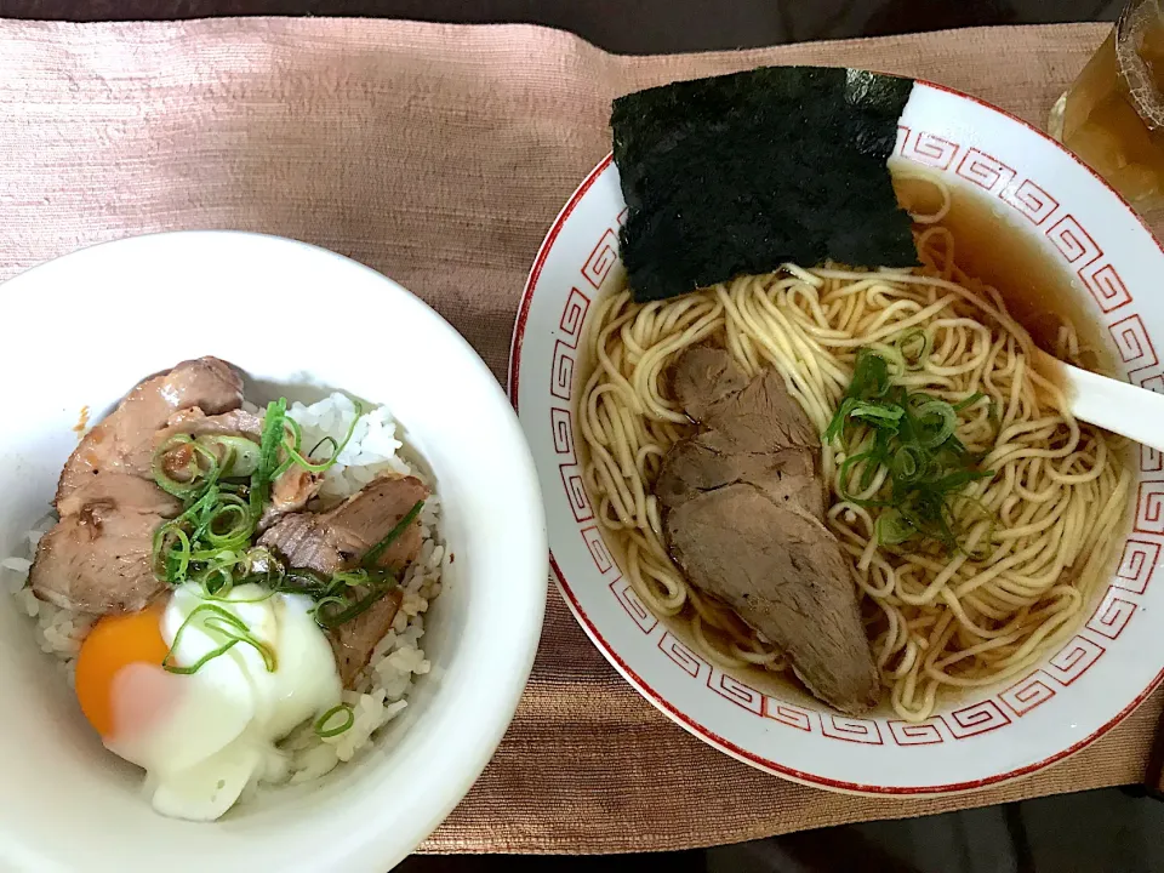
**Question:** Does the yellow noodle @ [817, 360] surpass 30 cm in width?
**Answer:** No

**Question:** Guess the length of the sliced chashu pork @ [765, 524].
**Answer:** ~11.7 cm

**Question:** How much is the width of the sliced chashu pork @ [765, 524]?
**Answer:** ~4.7 cm

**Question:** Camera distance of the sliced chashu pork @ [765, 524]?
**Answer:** ~31.2 cm

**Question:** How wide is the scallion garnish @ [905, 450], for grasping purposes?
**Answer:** ~5.1 cm

